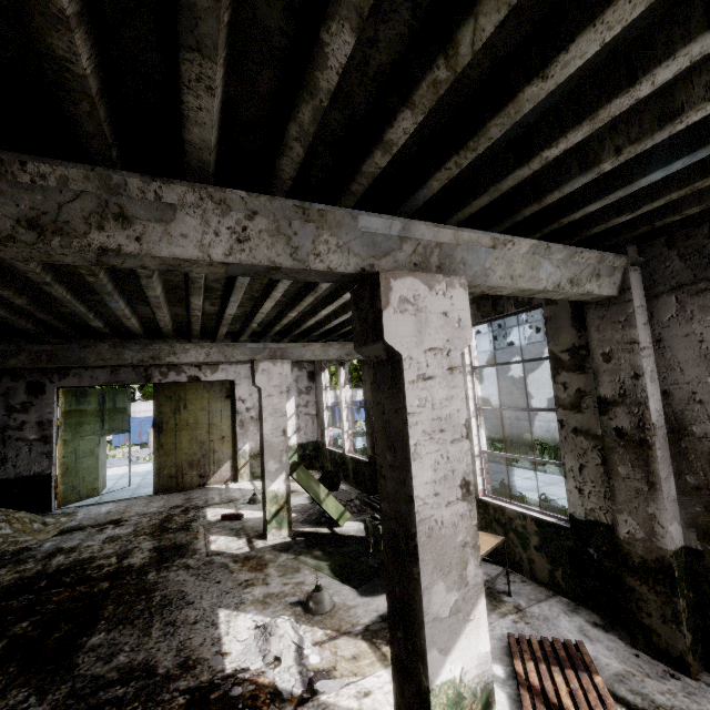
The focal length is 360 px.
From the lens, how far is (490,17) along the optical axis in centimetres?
143

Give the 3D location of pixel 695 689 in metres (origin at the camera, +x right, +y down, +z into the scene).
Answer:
(3.26, 3.21, 3.41)

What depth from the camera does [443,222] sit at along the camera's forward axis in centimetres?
319

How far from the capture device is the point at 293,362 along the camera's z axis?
14797mm

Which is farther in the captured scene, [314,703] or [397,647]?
[314,703]

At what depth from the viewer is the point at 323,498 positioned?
809 centimetres

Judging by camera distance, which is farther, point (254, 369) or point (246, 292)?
point (254, 369)

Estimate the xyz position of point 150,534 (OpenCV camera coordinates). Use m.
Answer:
(-4.94, 4.33, 8.57)

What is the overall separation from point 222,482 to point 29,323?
30.1 ft

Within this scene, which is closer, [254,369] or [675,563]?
[675,563]

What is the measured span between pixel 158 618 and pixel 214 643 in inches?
49.0

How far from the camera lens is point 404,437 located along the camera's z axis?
2.61m

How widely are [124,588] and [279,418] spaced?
3.92 m

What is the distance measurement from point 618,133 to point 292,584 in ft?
22.5

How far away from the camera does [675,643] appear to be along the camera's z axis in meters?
3.63

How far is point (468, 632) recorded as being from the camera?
2.55 metres

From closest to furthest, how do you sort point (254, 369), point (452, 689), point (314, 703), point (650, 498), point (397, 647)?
point (452, 689), point (397, 647), point (314, 703), point (650, 498), point (254, 369)

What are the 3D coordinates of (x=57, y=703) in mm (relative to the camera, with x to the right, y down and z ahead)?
(-3143, 3682, 3746)

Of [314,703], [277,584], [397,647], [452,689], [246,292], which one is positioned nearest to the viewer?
[452,689]

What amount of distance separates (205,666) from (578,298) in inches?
239

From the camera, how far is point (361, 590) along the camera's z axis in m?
5.50

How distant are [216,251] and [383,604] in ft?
17.3

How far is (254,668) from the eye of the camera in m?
4.04
